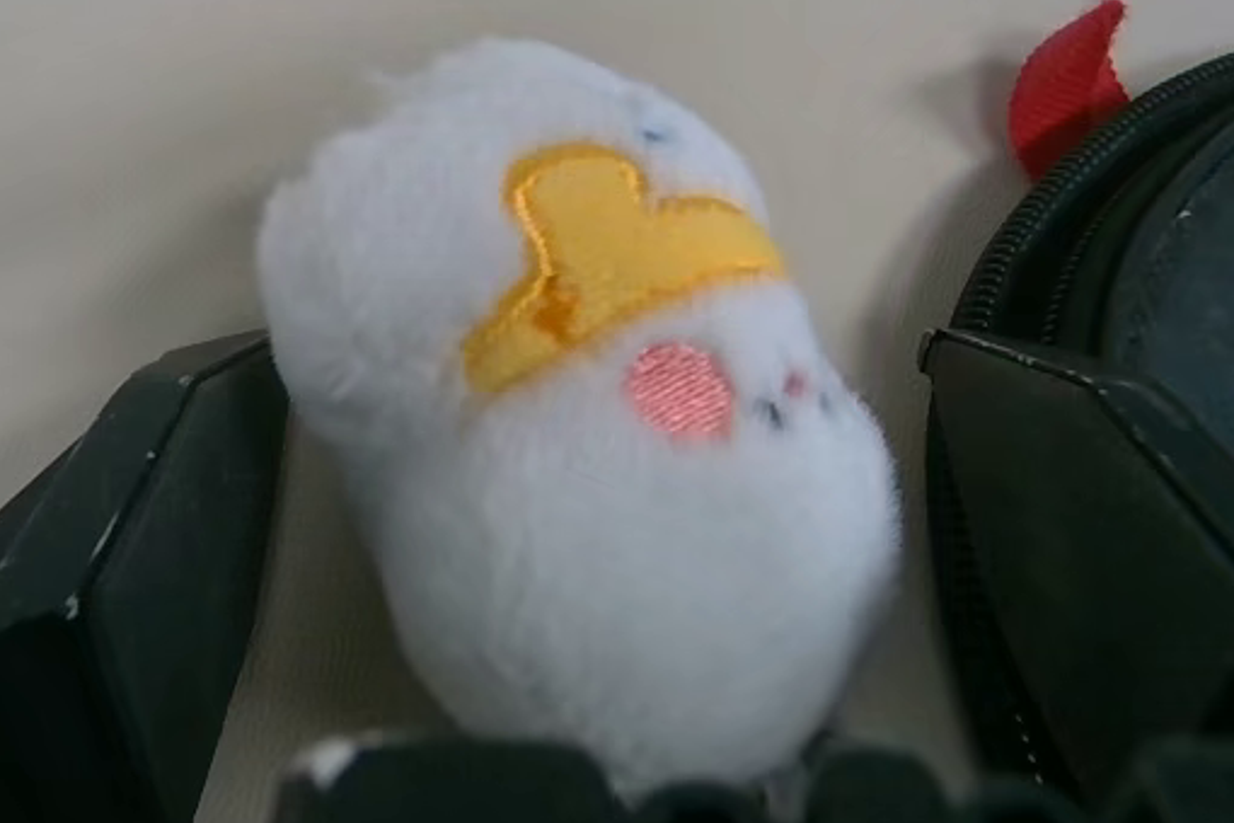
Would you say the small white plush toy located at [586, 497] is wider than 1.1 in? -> yes
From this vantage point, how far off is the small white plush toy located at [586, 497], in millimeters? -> approx. 72 mm
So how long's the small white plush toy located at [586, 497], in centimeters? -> approx. 6.8 cm
